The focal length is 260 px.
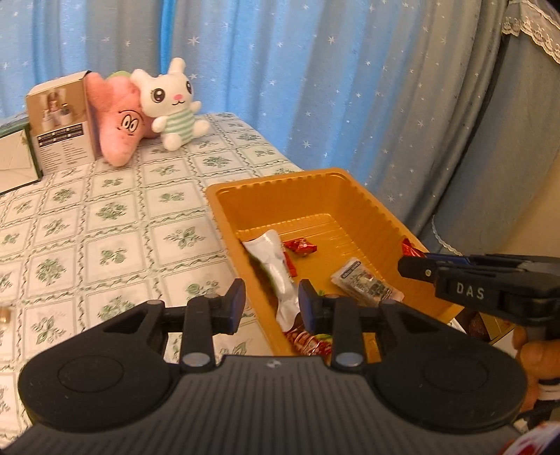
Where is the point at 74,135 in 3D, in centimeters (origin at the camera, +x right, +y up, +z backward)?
(-39.3, 16.9, -38.5)

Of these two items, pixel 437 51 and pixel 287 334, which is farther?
pixel 437 51

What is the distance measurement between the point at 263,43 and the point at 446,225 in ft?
3.396

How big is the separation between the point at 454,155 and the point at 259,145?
0.912 meters

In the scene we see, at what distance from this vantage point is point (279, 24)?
596 mm

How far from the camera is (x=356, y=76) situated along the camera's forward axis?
74.3 centimetres

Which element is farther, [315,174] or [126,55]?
[126,55]

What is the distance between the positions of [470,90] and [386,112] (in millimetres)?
407

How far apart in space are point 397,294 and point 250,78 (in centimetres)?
70.4

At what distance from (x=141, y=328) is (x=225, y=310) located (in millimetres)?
33

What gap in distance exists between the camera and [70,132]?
377mm

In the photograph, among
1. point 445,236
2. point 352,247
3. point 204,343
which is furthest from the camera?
point 445,236

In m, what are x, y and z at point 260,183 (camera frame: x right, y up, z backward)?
(-0.016, 0.048, -0.334)

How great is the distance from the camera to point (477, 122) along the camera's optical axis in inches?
31.08

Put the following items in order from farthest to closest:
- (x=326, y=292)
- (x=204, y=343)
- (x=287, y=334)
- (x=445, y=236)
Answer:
(x=445, y=236) > (x=326, y=292) > (x=287, y=334) > (x=204, y=343)

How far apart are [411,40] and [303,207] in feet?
2.692

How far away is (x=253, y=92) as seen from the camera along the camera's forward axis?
736 mm

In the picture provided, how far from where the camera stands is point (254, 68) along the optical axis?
682 mm

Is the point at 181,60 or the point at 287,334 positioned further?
the point at 181,60

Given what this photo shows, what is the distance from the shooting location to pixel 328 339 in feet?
0.734

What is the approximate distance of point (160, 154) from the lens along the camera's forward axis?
0.484 metres

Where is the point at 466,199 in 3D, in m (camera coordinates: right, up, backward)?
(0.794, 0.091, -0.862)

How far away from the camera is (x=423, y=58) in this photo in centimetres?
72.2
